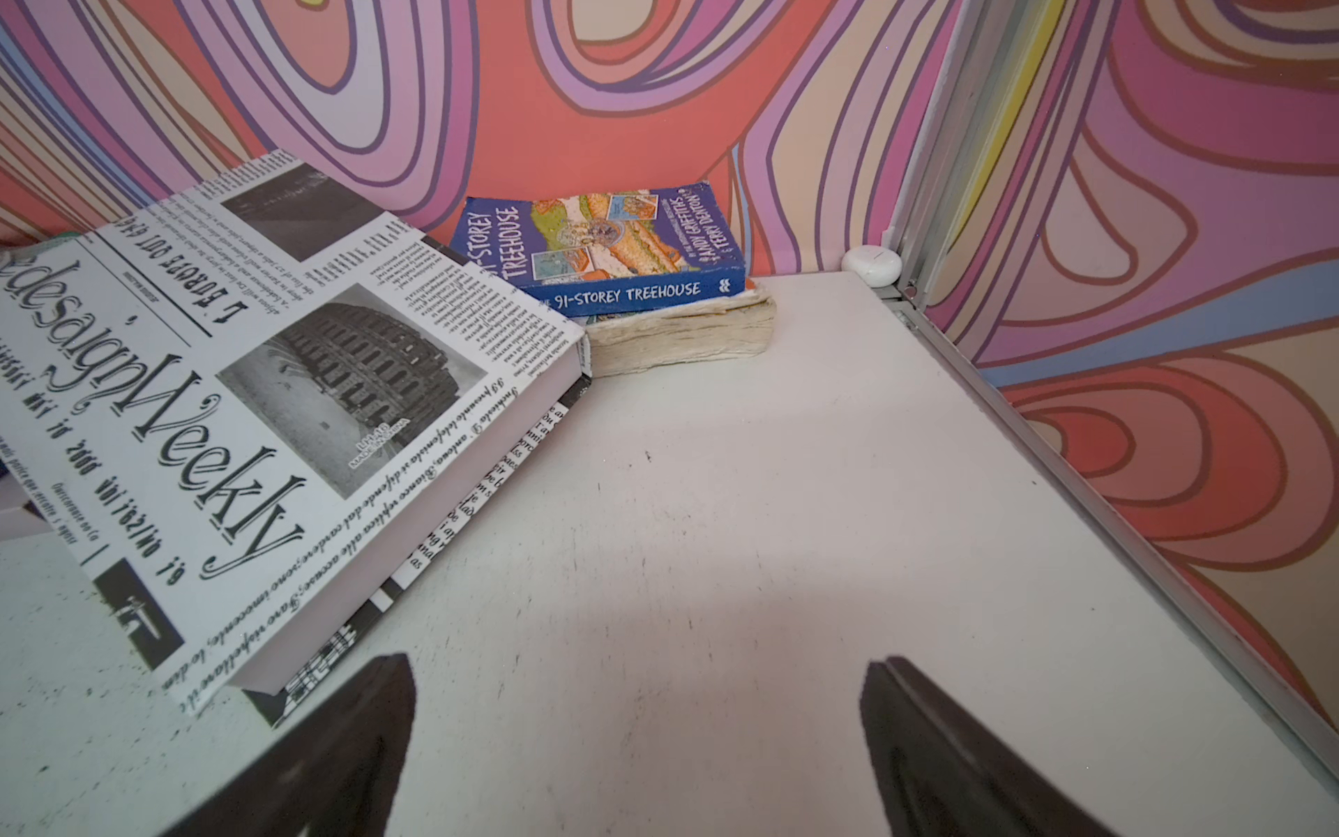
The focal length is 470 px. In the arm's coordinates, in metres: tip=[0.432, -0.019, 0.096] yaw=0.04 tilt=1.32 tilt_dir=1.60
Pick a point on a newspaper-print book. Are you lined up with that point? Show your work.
Newspaper-print book: pixel (289, 406)
Where the gripper would land if lowered straight down: (646, 802)
Gap right in the picture ≈ -0.150 m
Gap up in the picture ≈ 0.111 m
Picture right, in the arm's axes = (cos(yaw), sin(yaw)) = (cos(0.04), sin(0.04)) = (0.999, 0.040)
Picture up, in the arm's axes = (-sin(yaw), cos(yaw)) = (-0.040, 0.999)
Move = gap right × picture right + gap up × picture up = -0.150 × (0.999, 0.040) + 0.111 × (-0.040, 0.999) = (-0.154, 0.105) m
Goal = tip + move = (0.432, -0.019) + (-0.154, 0.105) = (0.278, 0.086) m
Distance to move = √((-0.154)² + 0.105²) = 0.186 m
Lined up (within 0.02 m)? 0.186 ≥ 0.02, so no
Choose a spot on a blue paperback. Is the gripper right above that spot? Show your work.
Blue paperback: pixel (616, 254)
Where the gripper would land if lowered straight down: (646, 802)
Gap right in the picture ≈ -0.023 m
Gap up in the picture ≈ 0.272 m
Picture right, in the arm's axes = (cos(yaw), sin(yaw)) = (cos(0.04), sin(0.04)) = (0.999, 0.040)
Picture up, in the arm's axes = (-sin(yaw), cos(yaw)) = (-0.040, 0.999)
Move = gap right × picture right + gap up × picture up = -0.023 × (0.999, 0.040) + 0.272 × (-0.040, 0.999) = (-0.034, 0.271) m
Goal = tip + move = (0.432, -0.019) + (-0.034, 0.271) = (0.398, 0.252) m
Distance to move = √((-0.034)² + 0.271²) = 0.273 m
Lined up (within 0.02 m)? 0.273 ≥ 0.02, so no
